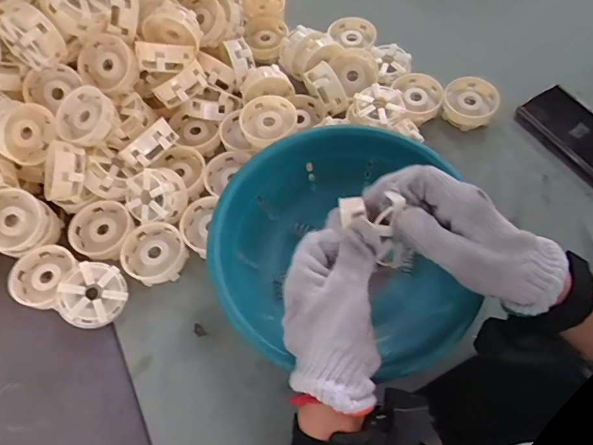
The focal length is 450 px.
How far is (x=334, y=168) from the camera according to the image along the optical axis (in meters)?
0.545

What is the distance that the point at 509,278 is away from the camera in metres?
0.326

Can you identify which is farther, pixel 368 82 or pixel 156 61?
pixel 368 82

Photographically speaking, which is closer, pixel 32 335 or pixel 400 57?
pixel 32 335

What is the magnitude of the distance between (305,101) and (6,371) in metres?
0.469

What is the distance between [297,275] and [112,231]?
29.8 centimetres

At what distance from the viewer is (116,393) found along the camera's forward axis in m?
0.468

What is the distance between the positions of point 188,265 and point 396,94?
12.85 inches

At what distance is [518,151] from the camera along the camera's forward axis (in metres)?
0.566

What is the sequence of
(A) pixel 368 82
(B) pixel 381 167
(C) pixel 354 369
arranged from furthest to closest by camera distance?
1. (A) pixel 368 82
2. (B) pixel 381 167
3. (C) pixel 354 369

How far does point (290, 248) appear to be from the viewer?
0.550 meters

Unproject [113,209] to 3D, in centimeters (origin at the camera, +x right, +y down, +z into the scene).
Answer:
(-22.3, -1.5, 56.2)

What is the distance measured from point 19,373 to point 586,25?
92.9cm

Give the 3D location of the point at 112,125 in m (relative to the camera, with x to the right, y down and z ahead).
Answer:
(-0.218, -0.115, 0.548)

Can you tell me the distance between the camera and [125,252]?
20.73 inches

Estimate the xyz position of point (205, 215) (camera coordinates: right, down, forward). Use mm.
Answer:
(-110, -8, 552)

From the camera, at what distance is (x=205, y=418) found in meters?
0.454

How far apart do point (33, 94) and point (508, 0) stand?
2.441ft

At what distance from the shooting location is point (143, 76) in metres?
0.602

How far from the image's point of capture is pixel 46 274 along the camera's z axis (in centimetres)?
51.4

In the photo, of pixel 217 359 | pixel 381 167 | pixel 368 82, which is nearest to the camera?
pixel 217 359

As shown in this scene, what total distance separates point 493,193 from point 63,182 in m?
0.503

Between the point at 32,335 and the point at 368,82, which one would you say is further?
the point at 368,82
